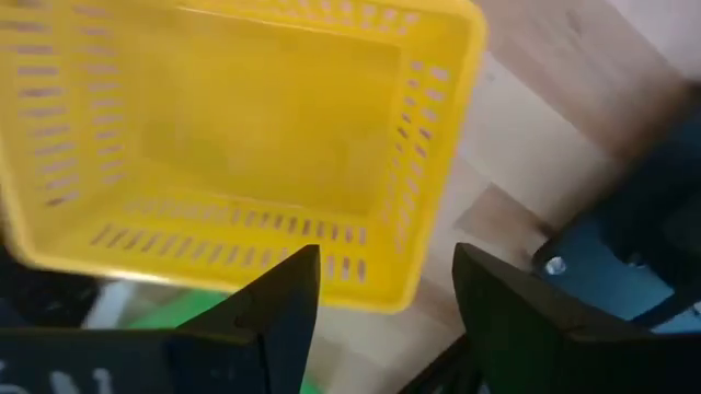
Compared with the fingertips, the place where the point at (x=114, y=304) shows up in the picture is lower.
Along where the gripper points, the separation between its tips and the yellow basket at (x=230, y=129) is 0.08 metres.
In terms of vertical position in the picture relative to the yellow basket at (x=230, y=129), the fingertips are further down.
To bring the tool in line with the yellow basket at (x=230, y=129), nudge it left.
